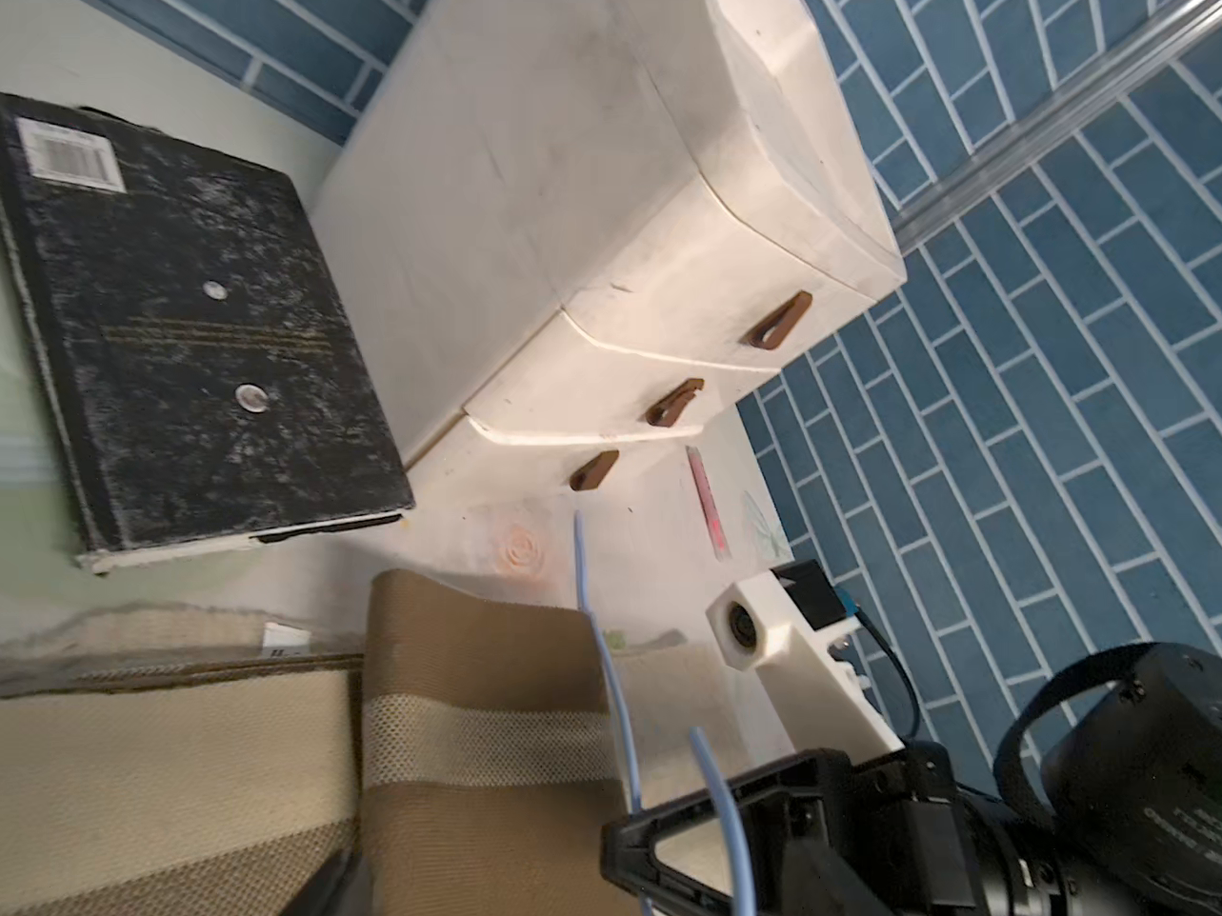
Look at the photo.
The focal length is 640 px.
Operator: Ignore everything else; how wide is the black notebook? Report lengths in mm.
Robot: ~154 millimetres.
